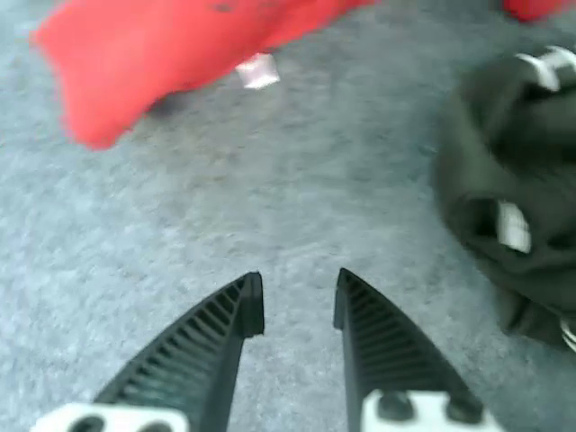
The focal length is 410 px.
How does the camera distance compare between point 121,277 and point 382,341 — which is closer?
point 382,341

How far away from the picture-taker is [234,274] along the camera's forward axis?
0.23m

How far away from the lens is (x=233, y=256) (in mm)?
225

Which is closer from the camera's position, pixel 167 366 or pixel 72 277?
pixel 167 366

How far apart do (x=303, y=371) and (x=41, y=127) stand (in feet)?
0.65

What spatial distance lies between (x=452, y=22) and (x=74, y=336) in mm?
267

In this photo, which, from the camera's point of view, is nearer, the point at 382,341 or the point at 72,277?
the point at 382,341

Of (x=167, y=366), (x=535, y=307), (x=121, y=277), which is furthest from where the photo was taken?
(x=121, y=277)

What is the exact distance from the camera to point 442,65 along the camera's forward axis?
0.664 feet

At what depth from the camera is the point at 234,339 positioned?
107 mm

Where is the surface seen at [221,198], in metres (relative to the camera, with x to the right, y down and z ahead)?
(-0.035, -0.010, 0.221)

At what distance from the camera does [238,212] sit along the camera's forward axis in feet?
0.73

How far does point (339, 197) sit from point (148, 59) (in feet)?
0.37

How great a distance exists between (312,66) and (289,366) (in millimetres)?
164

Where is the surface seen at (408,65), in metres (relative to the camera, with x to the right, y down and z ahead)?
(0.061, -0.076, 0.204)

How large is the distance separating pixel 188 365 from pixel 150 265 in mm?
151

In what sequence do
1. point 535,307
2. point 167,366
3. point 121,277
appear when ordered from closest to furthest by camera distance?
point 167,366 → point 535,307 → point 121,277

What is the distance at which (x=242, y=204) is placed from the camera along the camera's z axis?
8.69 inches

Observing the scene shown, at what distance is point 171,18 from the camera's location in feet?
0.52

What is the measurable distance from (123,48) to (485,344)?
228 millimetres

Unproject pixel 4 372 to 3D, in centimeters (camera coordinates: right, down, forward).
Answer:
(-17.2, 9.4, 24.6)

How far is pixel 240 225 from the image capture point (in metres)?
0.22

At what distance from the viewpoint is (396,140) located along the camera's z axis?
209 mm
